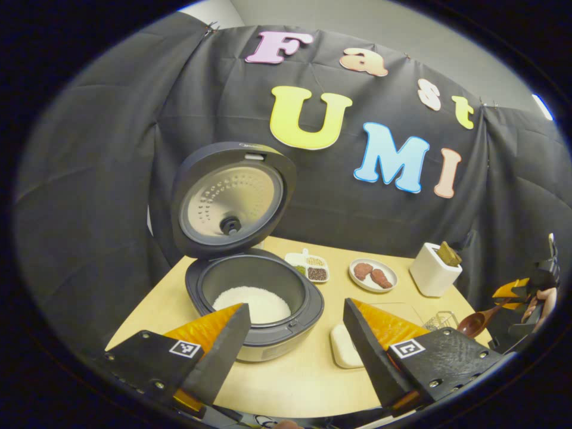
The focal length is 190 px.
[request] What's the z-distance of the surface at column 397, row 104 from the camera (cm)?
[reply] 67.7 centimetres
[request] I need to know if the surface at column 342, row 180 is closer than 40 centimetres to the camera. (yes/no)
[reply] no
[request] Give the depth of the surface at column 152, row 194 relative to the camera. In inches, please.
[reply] 32.8 inches
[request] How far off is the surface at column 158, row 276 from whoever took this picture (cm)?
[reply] 91.5 centimetres
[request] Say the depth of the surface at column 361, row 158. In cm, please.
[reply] 78.9 centimetres
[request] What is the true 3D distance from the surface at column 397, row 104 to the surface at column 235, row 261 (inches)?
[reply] 40.8 inches
